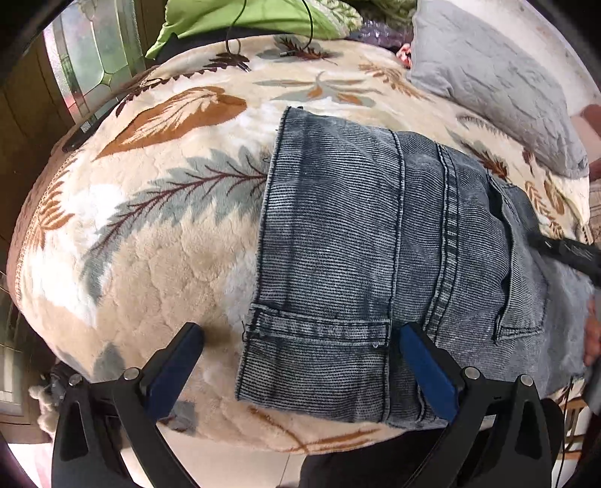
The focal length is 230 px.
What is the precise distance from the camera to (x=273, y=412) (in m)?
0.105

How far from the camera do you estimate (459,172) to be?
11.5cm

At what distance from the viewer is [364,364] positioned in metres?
0.089

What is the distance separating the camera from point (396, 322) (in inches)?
3.85

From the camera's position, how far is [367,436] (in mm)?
112

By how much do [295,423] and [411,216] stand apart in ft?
0.420

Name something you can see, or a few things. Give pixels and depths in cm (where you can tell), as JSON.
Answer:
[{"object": "window", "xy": [86, 56]}, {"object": "black cable", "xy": [233, 41]}, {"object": "beige leaf-patterned blanket", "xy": [150, 270], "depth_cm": 11.7}, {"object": "grey pillow", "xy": [488, 75]}]

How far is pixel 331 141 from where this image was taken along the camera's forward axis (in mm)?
105

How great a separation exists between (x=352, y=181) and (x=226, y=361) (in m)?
0.110

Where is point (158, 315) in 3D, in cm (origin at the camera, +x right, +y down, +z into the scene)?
(-8.0, 3.2, 11.0)

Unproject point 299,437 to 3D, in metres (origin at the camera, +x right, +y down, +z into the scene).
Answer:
(0.000, 0.107, 0.107)

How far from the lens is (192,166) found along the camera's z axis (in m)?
0.149

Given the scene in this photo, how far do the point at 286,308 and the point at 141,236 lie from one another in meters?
0.108

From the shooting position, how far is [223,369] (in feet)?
0.350

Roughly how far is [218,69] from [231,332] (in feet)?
1.214

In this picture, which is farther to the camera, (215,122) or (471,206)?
(215,122)

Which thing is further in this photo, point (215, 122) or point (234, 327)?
point (215, 122)

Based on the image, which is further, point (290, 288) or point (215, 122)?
point (215, 122)
